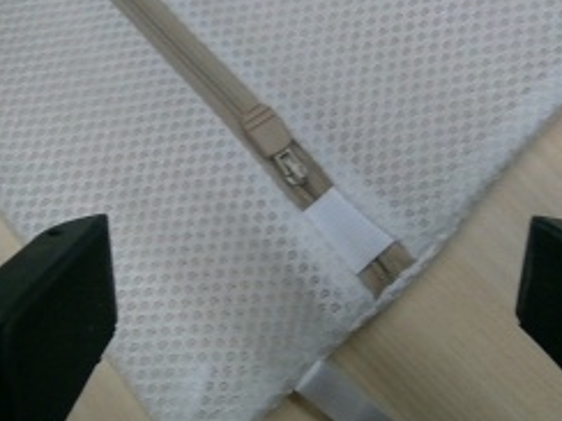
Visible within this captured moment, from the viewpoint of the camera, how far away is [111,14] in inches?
6.79

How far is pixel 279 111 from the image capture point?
0.526ft

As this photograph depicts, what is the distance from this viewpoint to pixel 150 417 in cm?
14.6

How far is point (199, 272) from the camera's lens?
153 mm

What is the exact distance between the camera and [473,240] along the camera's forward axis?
0.148m

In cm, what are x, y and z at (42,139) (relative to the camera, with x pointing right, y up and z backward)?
(-8.0, 2.4, -16.6)

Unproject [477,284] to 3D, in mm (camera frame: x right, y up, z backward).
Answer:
(57, -21, -146)

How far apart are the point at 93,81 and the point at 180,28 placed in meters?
0.035

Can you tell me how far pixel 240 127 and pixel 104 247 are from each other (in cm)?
7.9

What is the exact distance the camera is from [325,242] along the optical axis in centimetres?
15.1

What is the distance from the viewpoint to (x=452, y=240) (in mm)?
149

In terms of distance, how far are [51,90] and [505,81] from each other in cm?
14.8

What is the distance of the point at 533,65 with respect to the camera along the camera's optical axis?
0.508 ft

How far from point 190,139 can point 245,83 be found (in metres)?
0.025

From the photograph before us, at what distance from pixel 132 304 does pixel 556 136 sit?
0.455 feet

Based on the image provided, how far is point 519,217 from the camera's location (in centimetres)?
14.9

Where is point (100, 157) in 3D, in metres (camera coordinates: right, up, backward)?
(-0.059, 0.017, -0.163)

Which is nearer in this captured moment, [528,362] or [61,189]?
[528,362]

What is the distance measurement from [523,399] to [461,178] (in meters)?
0.065
